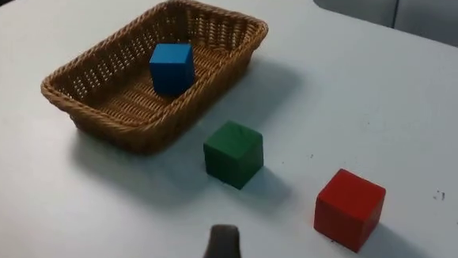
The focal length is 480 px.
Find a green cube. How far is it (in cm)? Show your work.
Position in the image: (233, 149)
Edge pixels: (220, 180), (246, 127)
Size in pixels = √((246 - 220)² + (180 - 127)²) = 59 px
Physical size ≈ 6.9 cm
Distance from the camera = focal length · physical size / size in pixels = 480 · 6.9 / 59 = 56.1 cm
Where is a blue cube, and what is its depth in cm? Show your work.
Position in the image: (172, 66)
Edge pixels: (172, 43), (172, 95)
Size in pixels = 95 - 43 = 52 px
Physical size ≈ 7.3 cm
Distance from the camera = focal length · physical size / size in pixels = 480 · 7.3 / 52 = 67.4 cm
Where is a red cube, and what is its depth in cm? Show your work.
Position in the image: (350, 202)
Edge pixels: (332, 238), (363, 180)
Size in pixels = √((363 - 332)² + (238 - 180)²) = 66 px
Physical size ≈ 6.8 cm
Distance from the camera = focal length · physical size / size in pixels = 480 · 6.8 / 66 = 49.5 cm
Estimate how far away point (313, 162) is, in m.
0.58
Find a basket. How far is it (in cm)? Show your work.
Position in the image: (104, 89)
Edge pixels: (80, 128), (250, 17)
Size in pixels = √((250 - 80)² + (128 - 17)²) = 203 px
Physical size ≈ 29.9 cm
Distance from the camera = focal length · physical size / size in pixels = 480 · 29.9 / 203 = 70.7 cm
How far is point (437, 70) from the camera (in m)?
0.70
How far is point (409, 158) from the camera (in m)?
0.58
